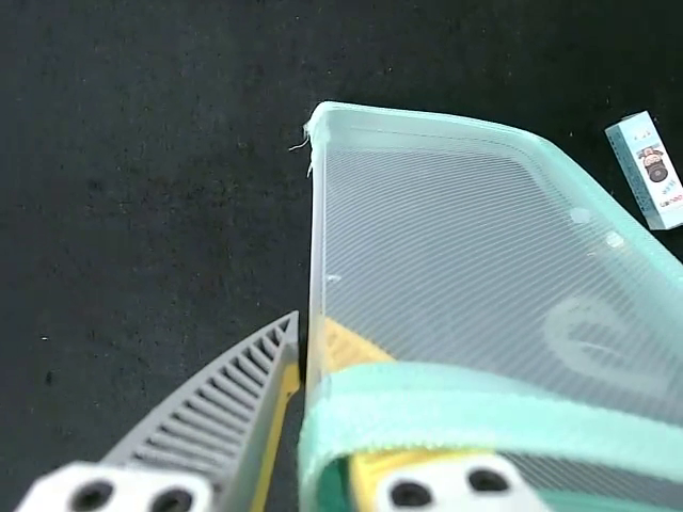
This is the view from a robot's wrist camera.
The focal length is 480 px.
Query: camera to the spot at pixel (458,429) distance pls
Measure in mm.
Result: Estimated at 85 millimetres.
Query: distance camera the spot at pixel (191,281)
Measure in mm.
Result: That's 290 millimetres.
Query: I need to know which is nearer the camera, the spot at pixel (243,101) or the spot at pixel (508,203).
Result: The closer one is the spot at pixel (508,203).
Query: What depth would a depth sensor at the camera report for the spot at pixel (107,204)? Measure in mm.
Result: 294 millimetres.
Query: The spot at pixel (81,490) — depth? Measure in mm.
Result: Close to 71 millimetres.
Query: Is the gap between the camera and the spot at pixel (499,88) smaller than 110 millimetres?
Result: Nope.
